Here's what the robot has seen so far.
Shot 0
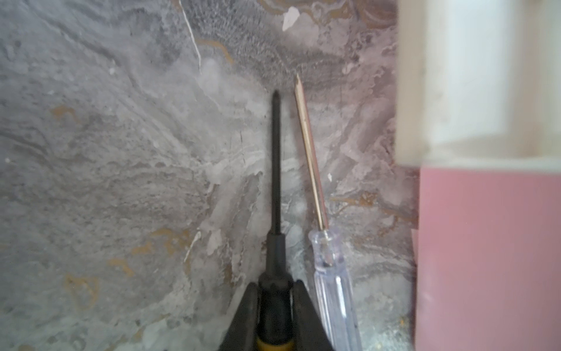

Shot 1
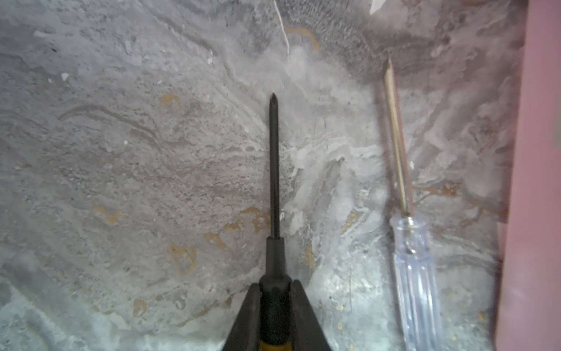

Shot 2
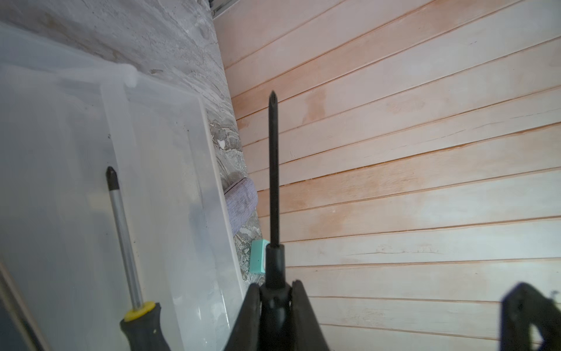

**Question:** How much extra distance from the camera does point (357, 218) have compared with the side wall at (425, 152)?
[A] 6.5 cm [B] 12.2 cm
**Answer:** [A]

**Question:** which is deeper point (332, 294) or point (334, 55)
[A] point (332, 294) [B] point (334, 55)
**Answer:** [A]

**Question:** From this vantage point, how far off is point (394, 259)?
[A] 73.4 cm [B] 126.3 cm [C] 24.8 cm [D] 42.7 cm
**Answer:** [D]

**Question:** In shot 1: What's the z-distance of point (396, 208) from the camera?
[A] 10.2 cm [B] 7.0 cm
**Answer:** [A]

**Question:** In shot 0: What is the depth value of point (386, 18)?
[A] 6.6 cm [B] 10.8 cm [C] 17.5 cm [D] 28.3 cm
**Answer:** [B]

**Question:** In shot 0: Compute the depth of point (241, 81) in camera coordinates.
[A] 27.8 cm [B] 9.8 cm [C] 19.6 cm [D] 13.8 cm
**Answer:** [B]

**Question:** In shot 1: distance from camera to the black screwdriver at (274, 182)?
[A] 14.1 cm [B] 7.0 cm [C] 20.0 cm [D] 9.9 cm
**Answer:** [D]

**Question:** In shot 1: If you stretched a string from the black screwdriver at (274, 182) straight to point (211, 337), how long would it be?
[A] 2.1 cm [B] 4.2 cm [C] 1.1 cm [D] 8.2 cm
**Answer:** [D]

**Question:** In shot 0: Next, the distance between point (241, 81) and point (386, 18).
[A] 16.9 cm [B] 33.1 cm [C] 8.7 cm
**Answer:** [C]

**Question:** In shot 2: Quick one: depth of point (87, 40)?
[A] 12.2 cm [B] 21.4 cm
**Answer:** [B]

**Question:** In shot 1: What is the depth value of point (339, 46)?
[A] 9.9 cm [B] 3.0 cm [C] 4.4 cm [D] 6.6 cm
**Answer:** [A]

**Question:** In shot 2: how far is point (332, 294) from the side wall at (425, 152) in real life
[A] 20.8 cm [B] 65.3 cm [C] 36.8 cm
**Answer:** [C]

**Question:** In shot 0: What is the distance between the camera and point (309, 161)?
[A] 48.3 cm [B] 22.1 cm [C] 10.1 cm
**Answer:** [C]

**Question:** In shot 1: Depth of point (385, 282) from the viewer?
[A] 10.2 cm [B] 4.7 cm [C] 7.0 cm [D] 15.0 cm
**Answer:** [A]

